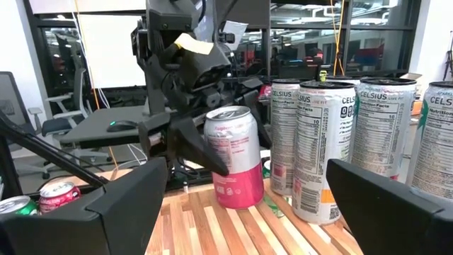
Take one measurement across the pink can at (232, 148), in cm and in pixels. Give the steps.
Physical size ≈ 12.6 cm
Opposite edges: (227, 106), (240, 208)
Size in the image = sqrt((240 - 227)^2 + (208 - 106)^2) = 103 px
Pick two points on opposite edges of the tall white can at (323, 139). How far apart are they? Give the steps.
Physical size ≈ 15.5 cm
Opposite edges: (319, 224), (327, 82)
Size in the image = sqrt((327 - 319)^2 + (224 - 82)^2) = 142 px
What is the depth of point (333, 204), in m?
0.250
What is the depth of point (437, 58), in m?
3.762
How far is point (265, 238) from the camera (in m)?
0.247
